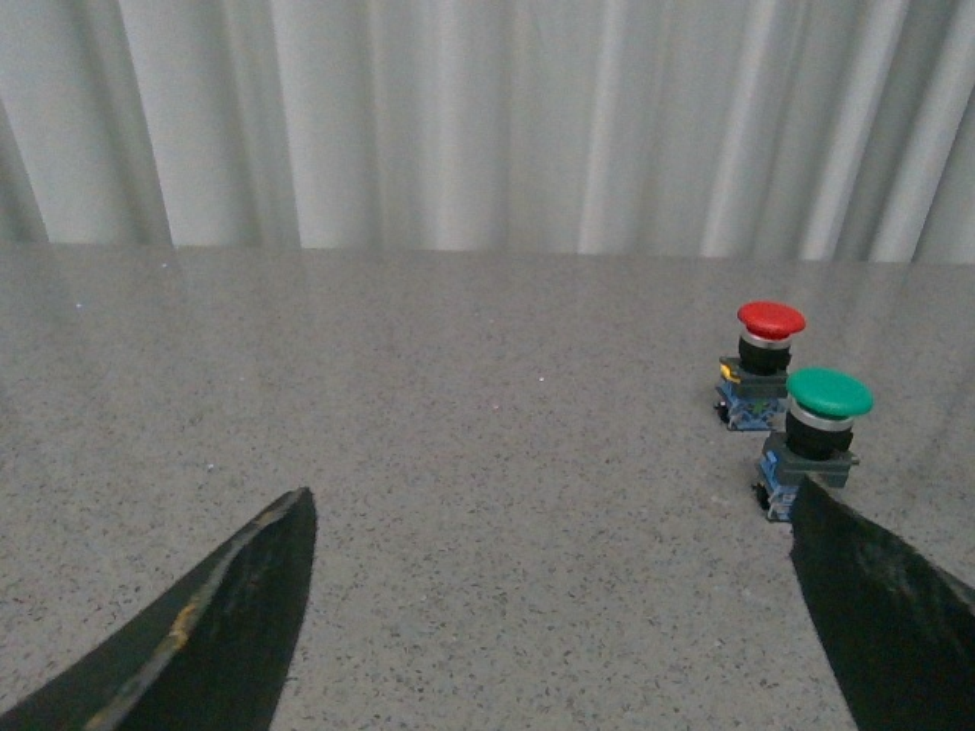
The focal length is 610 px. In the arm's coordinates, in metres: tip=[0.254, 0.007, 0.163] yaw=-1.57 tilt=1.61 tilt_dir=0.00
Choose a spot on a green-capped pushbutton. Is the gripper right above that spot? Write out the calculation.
Green-capped pushbutton: at (826, 396)
Where the gripper would land: below the picture
Offset right in the picture ≈ 0.150 m
Offset up in the picture ≈ 0.161 m
Picture right, in the arm's axes = (cos(yaw), sin(yaw)) = (cos(-1.57), sin(-1.57)) = (0.001, -1.000)
Picture up, in the arm's axes = (-sin(yaw), cos(yaw)) = (1.000, 0.001)
Move = offset right × picture right + offset up × picture up = 0.150 × (0.001, -1.000) + 0.161 × (1.000, 0.001) = (0.161, -0.150) m
Target = tip + move = (0.254, 0.007) + (0.161, -0.150) = (0.415, -0.143) m
Length of the move = √(0.161² + (-0.150)²) = 0.220 m
Lined up (within 0.02 m)? 0.220 ≥ 0.02, so no
